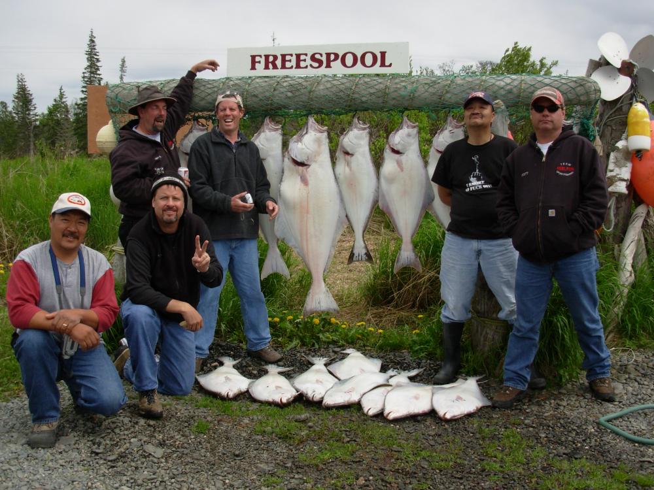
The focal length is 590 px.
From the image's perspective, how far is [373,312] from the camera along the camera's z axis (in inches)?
251

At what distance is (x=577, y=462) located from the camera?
3.28 m

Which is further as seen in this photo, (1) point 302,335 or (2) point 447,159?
(1) point 302,335

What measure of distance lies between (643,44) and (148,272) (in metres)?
4.37

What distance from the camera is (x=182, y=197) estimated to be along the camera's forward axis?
3.73m

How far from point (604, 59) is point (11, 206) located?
23.6 ft

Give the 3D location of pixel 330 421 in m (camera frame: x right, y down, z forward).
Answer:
(0.02, 1.14, 3.82)

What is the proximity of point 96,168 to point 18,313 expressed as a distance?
8.19m

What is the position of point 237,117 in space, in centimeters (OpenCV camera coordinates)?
(-66, -94, 433)

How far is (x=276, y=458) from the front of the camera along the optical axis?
331 cm

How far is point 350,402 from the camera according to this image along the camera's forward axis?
4047mm

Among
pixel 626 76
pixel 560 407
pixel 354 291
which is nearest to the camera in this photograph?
pixel 560 407

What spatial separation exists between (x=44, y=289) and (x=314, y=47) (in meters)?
2.55

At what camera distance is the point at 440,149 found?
4.48m

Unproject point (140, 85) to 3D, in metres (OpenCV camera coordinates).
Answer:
(-1.42, -1.22, 4.53)

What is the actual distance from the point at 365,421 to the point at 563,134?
2226 millimetres

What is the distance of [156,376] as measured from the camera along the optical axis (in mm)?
3773

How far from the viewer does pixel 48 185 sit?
28.2 feet

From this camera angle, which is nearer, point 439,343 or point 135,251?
point 135,251

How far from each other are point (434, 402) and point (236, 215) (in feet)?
6.39

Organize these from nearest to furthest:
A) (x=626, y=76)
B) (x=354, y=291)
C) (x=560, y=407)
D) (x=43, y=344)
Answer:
(x=43, y=344), (x=560, y=407), (x=626, y=76), (x=354, y=291)

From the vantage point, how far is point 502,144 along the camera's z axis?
4.11 m

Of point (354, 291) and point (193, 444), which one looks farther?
point (354, 291)
